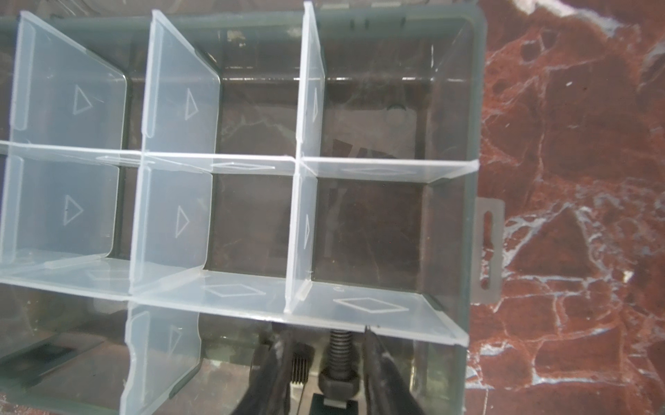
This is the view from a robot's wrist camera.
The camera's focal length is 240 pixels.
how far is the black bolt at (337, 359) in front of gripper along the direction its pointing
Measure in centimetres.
approx. 2 cm
